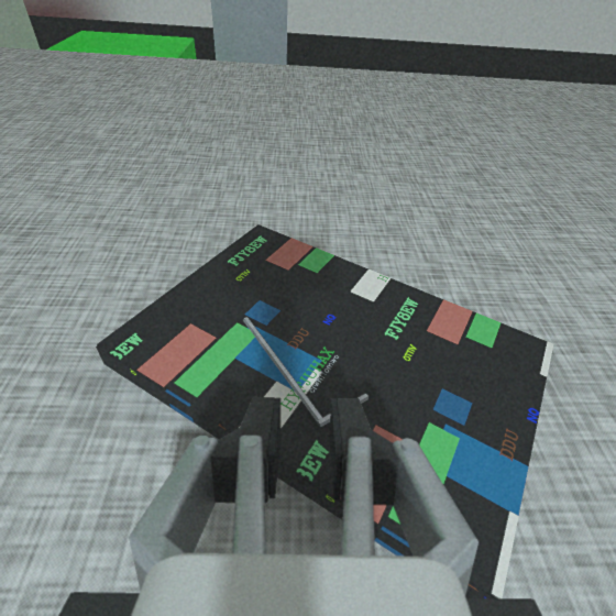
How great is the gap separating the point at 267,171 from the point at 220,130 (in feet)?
0.382

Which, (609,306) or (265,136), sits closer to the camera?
(609,306)

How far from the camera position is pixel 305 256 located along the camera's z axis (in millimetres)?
280

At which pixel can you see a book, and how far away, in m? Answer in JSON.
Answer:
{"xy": [349, 351], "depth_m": 0.221}

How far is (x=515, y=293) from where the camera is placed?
0.954ft

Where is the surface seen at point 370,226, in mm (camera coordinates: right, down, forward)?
(53, -70, 343)

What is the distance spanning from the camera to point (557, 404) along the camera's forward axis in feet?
0.733

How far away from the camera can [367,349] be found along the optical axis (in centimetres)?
22.3

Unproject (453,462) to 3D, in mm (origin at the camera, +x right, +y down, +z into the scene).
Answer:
(65, 69, 178)

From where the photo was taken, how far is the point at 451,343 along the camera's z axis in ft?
0.752

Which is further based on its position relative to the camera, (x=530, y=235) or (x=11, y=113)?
(x=11, y=113)

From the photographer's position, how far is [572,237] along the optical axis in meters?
0.350

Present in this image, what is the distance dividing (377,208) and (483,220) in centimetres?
9.6

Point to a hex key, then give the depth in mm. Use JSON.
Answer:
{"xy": [289, 377], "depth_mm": 202}

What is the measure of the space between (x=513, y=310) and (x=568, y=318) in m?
0.037

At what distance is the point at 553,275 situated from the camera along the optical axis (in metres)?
0.309

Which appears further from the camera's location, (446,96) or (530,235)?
(446,96)

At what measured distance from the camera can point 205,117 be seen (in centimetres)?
50.0

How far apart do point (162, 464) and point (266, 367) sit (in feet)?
0.218
